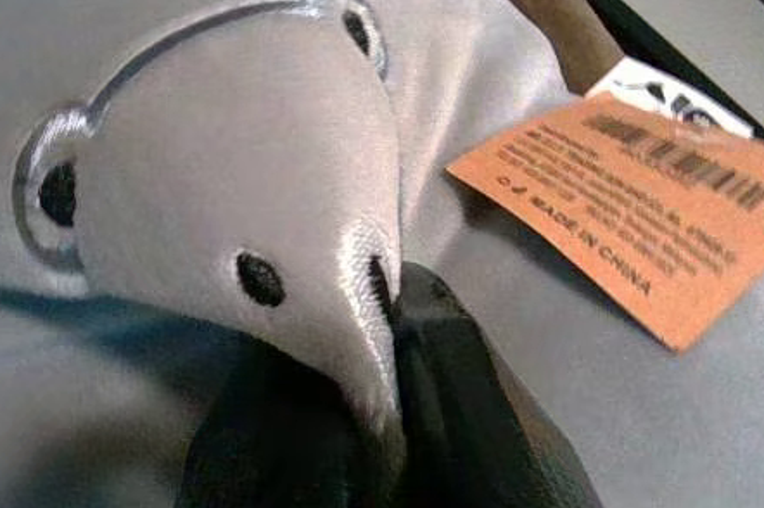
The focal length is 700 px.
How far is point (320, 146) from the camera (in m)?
0.069
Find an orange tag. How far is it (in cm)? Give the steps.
Position in the image: (638, 216)
Edges: (556, 109), (763, 273)
Span in pixels = √((763 - 556)² + (273 - 109)²) = 264 px
Physical span ≈ 4.6 cm
Depth = focal length × physical span / span in pixels = 700 × 4.6 / 264 = 12.2 cm
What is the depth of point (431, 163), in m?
0.123
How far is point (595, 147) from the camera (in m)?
0.126
